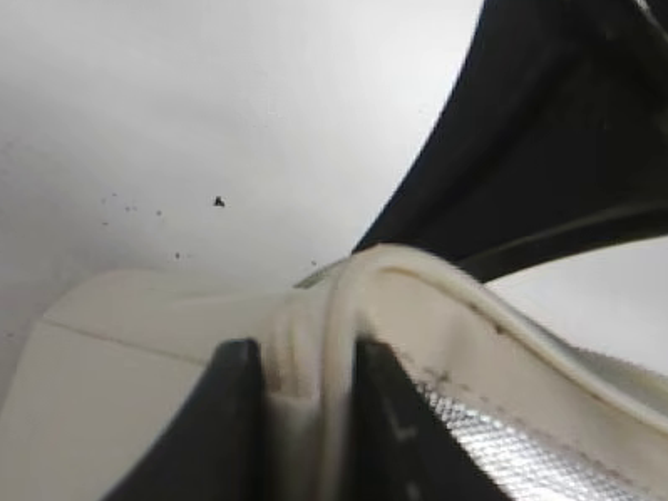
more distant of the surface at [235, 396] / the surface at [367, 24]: The surface at [367, 24]
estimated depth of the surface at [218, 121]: 10.2 inches
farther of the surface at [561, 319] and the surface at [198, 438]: The surface at [561, 319]
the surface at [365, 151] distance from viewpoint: 11.1 inches
